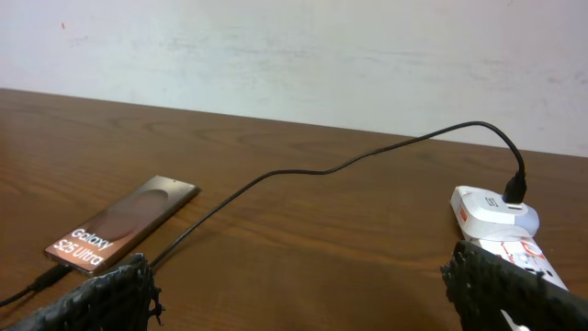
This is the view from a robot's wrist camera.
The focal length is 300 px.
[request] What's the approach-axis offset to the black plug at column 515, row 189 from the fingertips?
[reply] About 197 mm.
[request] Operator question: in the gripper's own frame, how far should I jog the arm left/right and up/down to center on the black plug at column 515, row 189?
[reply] 231 mm to the right and 80 mm down.
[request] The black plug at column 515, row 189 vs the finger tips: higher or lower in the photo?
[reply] Higher.
